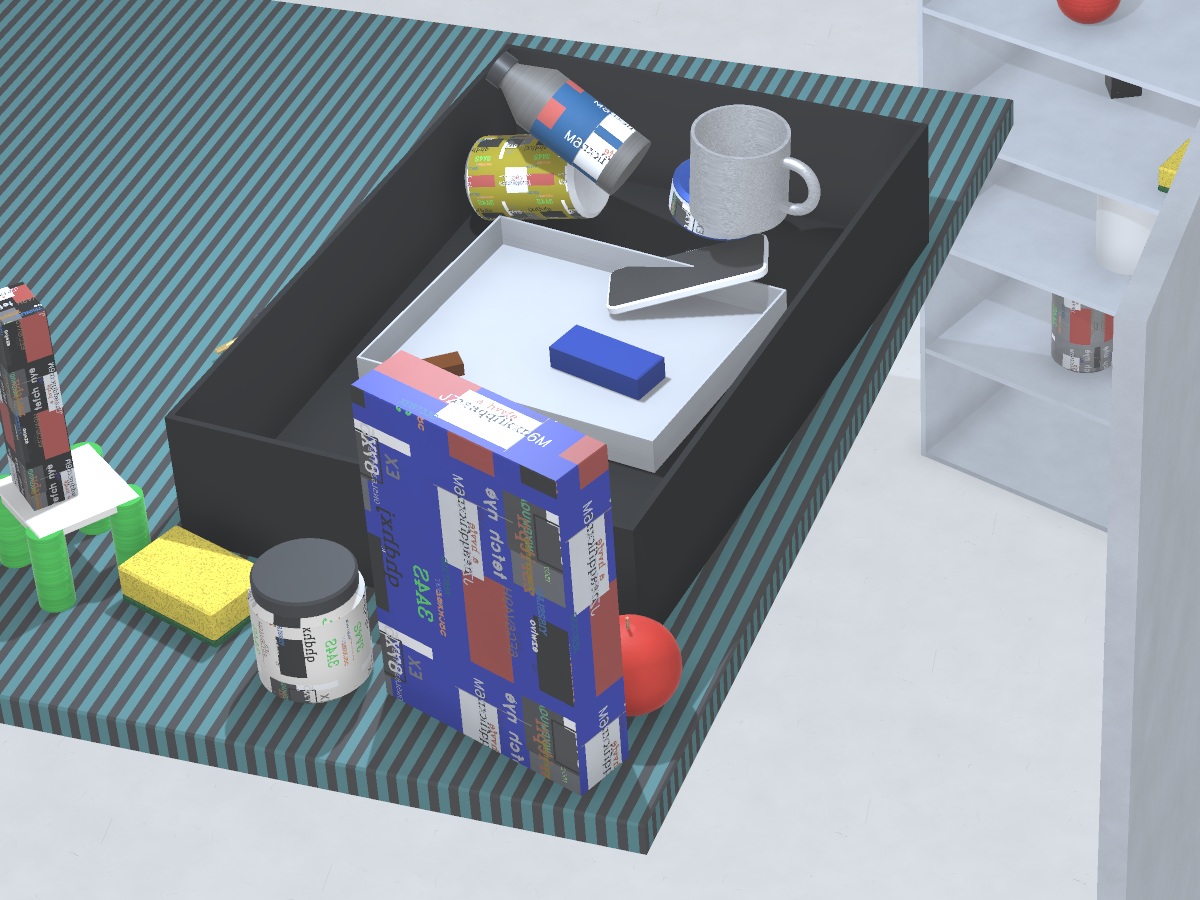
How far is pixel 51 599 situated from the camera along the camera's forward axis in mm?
2887

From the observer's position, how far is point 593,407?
3061 millimetres

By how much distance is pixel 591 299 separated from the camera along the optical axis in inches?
125.47

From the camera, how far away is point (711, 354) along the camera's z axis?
311.1 cm

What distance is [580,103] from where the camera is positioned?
3.148 meters

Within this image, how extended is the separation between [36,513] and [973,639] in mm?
1485

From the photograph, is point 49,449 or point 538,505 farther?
point 49,449

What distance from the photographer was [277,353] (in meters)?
3.027

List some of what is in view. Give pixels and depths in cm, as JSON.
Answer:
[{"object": "bottle", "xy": [570, 122], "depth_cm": 314.3}, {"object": "tray", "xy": [563, 290], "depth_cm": 320.0}]

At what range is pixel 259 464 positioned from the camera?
287.2 cm

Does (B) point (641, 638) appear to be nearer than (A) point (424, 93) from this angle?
Yes

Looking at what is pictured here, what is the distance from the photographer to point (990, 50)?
414.8 centimetres

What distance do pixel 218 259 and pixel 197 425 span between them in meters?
0.431

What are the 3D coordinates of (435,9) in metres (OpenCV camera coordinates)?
(-0.232, -0.622, 5.269)

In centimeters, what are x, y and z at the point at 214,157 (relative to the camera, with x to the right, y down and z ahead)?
(-35.3, -26.8, 341.8)

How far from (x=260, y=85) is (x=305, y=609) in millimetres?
915

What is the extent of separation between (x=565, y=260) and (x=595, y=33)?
1.996m

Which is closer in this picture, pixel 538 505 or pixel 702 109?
pixel 538 505
